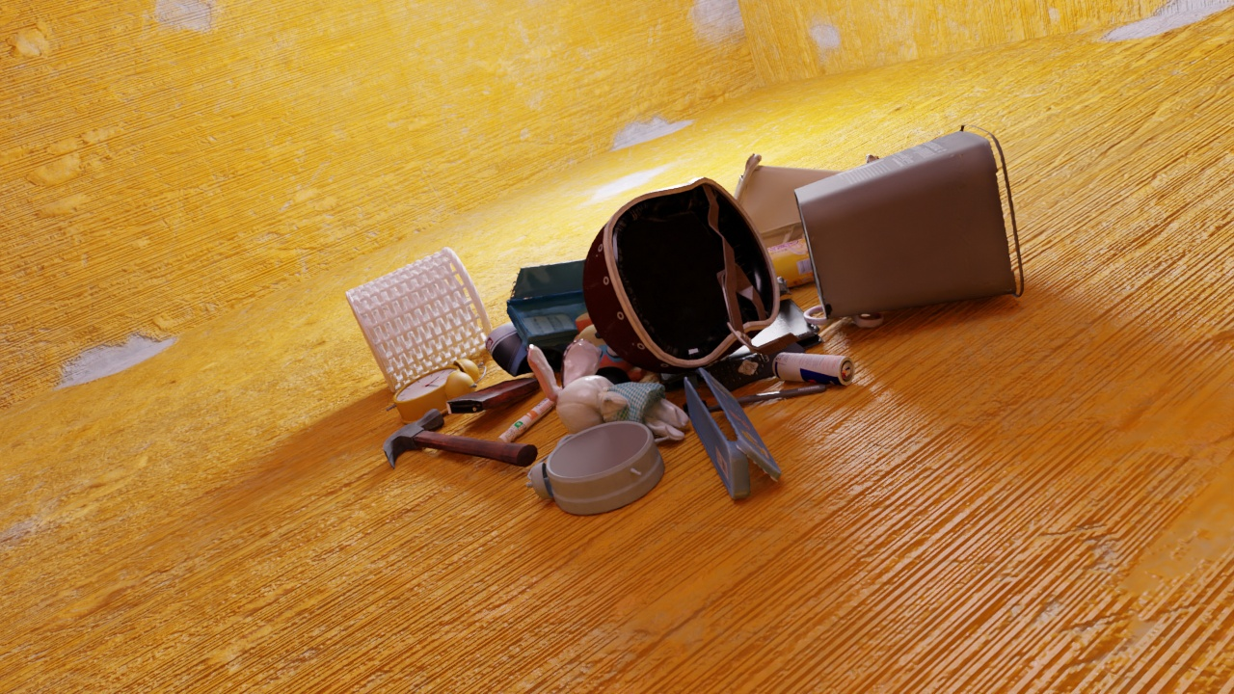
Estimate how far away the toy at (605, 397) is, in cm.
103.8
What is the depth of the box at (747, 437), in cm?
91.2
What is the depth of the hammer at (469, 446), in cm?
113.0
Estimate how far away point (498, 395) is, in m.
1.230
